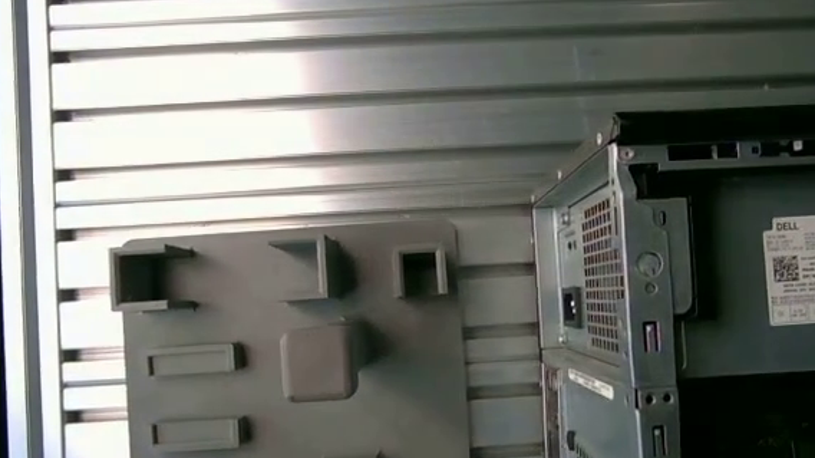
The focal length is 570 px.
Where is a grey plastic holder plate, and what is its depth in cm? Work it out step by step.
Position in the image: (203, 365)
Endpoints: (128, 402), (465, 379)
Size in pixels = sqrt((465 - 128)^2 + (402 - 379)^2) = 338 px
True size ≈ 21.8 cm
Depth = focal length * true size / size in pixels = 570 * 21.8 / 338 = 36.8 cm
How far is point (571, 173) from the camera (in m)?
0.27
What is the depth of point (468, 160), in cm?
37.9
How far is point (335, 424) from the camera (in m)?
0.36
